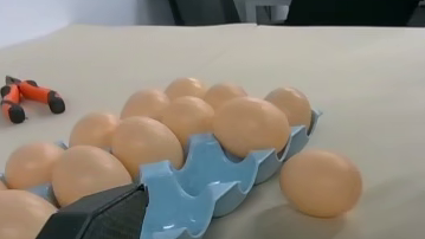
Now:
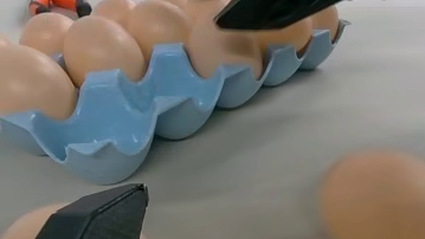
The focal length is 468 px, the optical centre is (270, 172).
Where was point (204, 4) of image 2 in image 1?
[183, 112]
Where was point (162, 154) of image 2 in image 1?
out of view
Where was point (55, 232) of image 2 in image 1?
on the gripper
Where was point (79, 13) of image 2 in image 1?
[52, 107]
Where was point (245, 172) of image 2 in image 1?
out of view
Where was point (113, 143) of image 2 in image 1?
out of view
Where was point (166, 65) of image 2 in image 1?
[155, 187]
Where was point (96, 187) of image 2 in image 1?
out of view
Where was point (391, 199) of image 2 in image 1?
out of view
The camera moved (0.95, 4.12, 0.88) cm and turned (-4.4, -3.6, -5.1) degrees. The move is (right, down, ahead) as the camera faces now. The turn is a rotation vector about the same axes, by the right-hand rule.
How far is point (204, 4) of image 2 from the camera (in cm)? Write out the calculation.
Match in image 1: (183, 112)
Lens distortion: small
Corrected for the turn = (183, 112) rotated by (4.4, 3.6, 5.1) degrees = (219, 70)
Parallax in y = 70 - 4 = 66 px
Pixels from centre = 70 - 172 = -102 px
Depth = (focal length * move down - pixels from centre * move ahead) / parallax = (468 * 4.12 - (-102) * 0.88) / 66 = (1928.16 - (-89.76)) / 66 = 2017.92 / 66 = 30.6 cm
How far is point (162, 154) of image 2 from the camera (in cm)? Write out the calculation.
Match in image 1: out of view, so can't triangulate
Depth by eye ~ 23.9 cm
